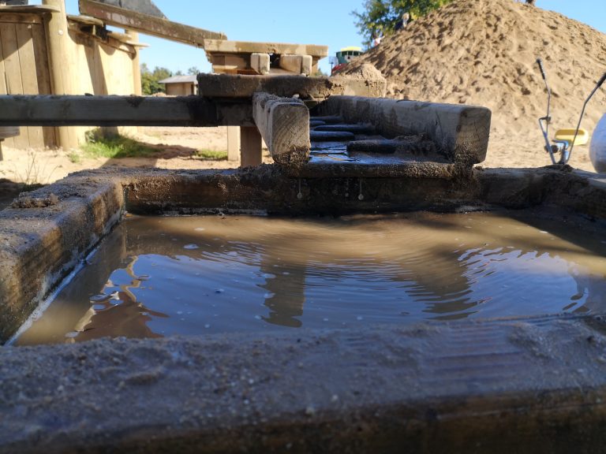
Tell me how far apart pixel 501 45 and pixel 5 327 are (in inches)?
707

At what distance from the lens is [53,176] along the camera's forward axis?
786cm

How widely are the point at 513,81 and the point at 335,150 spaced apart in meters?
13.2

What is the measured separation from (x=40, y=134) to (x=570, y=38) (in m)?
17.0

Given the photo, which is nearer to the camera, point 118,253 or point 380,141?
point 118,253

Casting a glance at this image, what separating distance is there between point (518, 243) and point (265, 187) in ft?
5.85

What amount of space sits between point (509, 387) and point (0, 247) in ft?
5.74

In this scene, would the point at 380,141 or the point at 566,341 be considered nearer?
the point at 566,341

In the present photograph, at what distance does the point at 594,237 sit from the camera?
10.5 ft

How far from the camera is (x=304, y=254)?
2803 mm

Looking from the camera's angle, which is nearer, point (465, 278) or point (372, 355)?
point (372, 355)

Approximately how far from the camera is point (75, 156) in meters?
9.13

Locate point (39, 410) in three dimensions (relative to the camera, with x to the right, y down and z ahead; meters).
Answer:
(-0.53, 0.37, 0.98)

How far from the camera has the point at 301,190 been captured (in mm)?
3699

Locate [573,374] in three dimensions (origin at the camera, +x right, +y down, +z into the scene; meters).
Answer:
(0.61, 0.34, 1.12)

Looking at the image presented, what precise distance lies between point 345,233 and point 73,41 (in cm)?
925

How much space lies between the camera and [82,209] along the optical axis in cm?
260

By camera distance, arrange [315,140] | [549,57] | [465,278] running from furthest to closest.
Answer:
[549,57]
[315,140]
[465,278]

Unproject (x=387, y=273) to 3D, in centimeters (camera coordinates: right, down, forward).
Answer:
(43, 24, 254)

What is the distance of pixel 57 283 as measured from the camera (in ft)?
7.39

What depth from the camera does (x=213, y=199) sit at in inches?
146

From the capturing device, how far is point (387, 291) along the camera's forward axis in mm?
2291

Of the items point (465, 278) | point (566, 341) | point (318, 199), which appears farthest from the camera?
point (318, 199)
